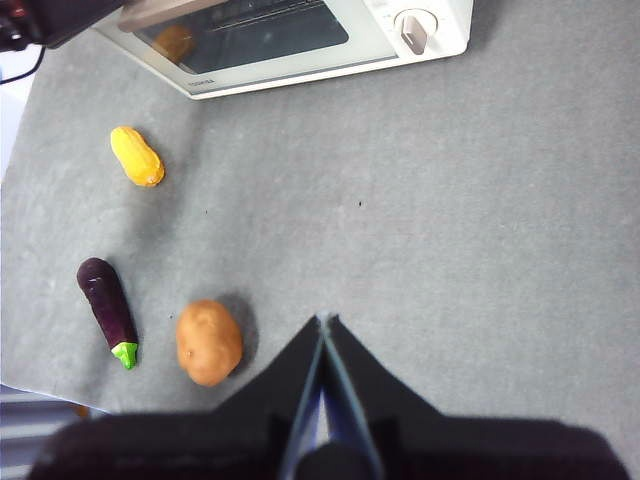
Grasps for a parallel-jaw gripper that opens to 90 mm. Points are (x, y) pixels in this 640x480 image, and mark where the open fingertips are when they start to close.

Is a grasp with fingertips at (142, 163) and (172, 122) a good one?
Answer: No

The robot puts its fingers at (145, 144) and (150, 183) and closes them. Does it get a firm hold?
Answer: No

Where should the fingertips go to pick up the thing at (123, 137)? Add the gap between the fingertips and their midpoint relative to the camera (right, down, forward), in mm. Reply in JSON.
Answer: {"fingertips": [[140, 188], [164, 152]], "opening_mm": 62, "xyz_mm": [-247, -95, 634]}

